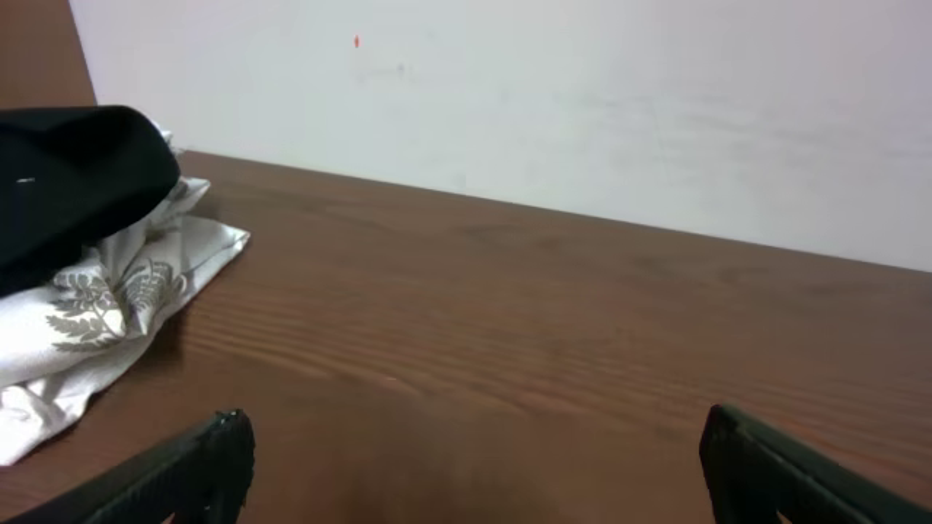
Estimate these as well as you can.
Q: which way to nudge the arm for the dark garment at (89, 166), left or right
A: left
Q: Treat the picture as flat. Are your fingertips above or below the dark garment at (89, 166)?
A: below
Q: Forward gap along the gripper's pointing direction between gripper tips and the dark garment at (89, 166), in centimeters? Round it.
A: 21
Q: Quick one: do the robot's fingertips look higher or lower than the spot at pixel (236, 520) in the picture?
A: higher
